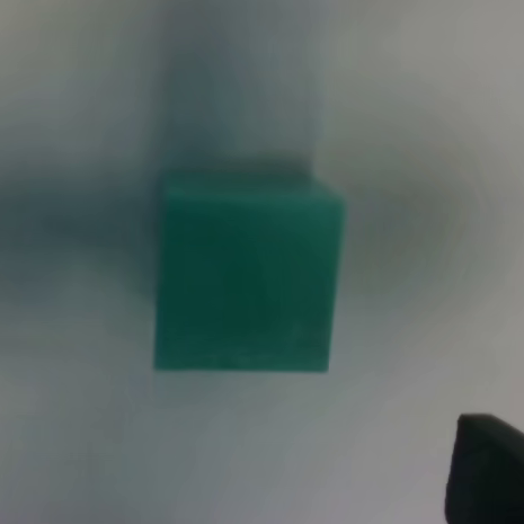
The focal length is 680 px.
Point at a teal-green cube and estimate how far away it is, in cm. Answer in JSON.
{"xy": [250, 239], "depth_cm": 16.0}
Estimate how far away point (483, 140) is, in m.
0.191
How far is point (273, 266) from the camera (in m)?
0.161
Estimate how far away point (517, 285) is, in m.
0.201
